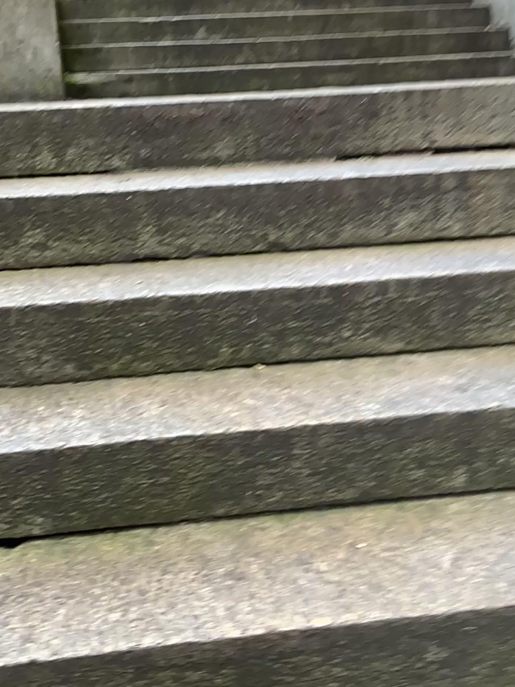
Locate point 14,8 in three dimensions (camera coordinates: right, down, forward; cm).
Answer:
(-97, -134, 346)

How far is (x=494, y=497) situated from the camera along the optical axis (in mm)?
1533

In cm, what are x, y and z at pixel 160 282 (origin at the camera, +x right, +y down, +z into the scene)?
(-19, -12, 175)

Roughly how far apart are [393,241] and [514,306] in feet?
1.10

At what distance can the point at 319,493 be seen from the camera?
152 cm

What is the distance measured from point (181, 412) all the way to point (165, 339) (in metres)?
0.25

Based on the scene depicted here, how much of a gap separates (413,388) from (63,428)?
2.05 feet

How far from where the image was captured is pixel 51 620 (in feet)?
4.04

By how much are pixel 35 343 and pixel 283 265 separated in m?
0.53

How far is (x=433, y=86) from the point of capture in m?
2.33

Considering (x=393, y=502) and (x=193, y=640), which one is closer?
(x=193, y=640)

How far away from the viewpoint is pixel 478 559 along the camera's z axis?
4.40 feet

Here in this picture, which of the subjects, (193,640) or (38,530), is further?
(38,530)

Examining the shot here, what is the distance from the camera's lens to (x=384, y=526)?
146cm

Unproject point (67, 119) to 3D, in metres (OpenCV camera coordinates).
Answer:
(-0.48, -0.56, 2.17)

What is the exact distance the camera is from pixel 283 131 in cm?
227

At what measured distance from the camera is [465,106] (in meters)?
2.32

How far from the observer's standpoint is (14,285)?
5.72ft

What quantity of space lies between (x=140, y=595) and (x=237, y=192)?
1004 mm

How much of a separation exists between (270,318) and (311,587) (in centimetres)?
61
